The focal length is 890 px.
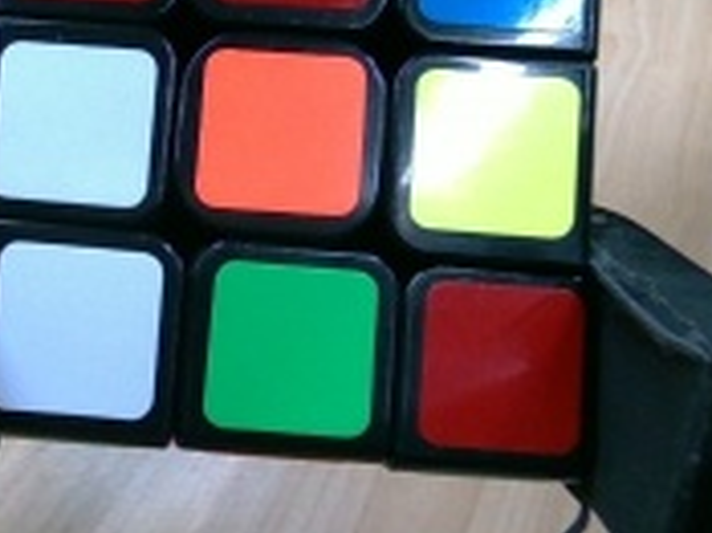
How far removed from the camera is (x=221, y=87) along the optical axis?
87mm

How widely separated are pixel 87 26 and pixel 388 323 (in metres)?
0.042

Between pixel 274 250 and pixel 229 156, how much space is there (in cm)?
1.0

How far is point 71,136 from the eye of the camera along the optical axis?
8.4 cm

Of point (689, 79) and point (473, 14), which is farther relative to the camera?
point (689, 79)

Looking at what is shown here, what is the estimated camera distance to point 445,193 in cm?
8.9

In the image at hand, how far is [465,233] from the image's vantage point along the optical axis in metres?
0.089

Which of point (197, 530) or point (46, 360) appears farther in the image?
point (197, 530)

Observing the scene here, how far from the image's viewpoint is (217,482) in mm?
184

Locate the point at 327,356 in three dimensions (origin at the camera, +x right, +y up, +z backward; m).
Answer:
(-0.003, -0.009, -0.086)

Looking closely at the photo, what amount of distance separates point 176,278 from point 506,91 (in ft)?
0.122

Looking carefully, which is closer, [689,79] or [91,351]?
[91,351]

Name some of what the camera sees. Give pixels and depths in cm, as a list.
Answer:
- puzzle cube (290,140): 8.7 cm

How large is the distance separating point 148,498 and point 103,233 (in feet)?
0.355

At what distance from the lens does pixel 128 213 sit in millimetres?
85

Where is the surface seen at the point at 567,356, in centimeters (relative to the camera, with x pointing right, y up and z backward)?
(1.9, -0.8, -9.0)

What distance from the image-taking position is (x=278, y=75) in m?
0.088

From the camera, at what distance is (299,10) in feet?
0.288
